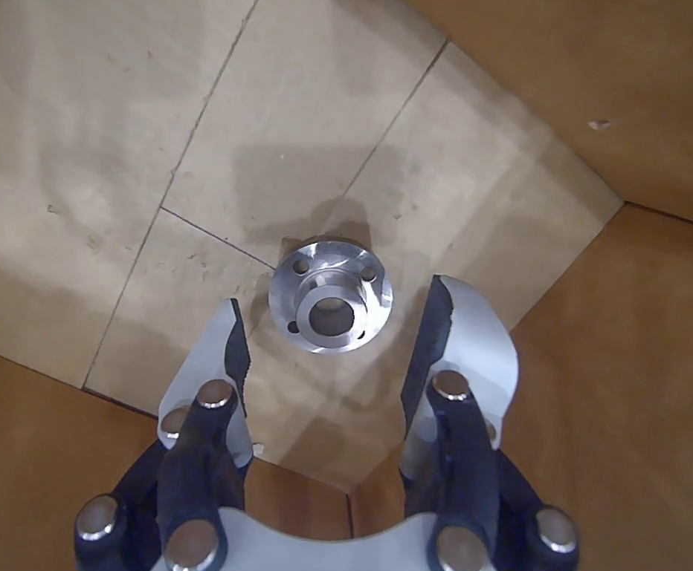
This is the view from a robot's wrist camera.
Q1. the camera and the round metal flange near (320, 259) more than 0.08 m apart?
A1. yep

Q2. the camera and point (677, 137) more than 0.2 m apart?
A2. nope

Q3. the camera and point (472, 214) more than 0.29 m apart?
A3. nope

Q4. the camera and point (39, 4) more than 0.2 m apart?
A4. nope

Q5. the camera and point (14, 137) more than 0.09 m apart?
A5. yep

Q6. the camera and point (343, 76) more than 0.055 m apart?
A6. yep

